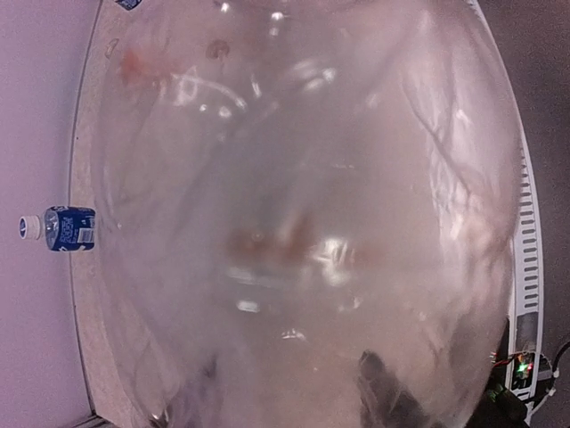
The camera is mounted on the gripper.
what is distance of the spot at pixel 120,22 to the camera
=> roughly 59.5 centimetres
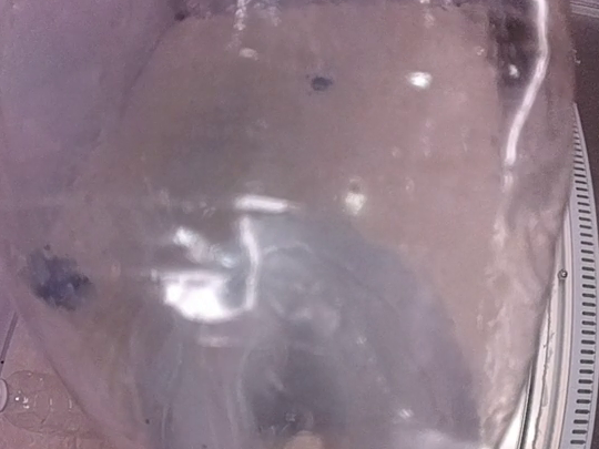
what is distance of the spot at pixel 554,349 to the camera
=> roughly 34.1 centimetres
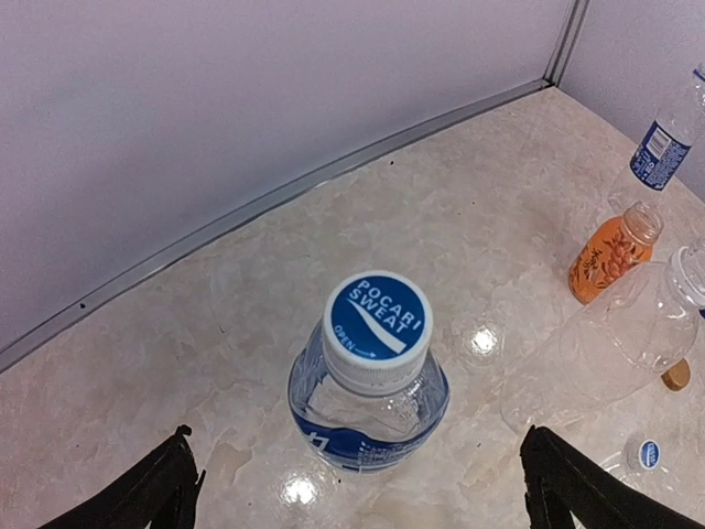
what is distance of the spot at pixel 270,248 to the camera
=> roughly 37.4 centimetres
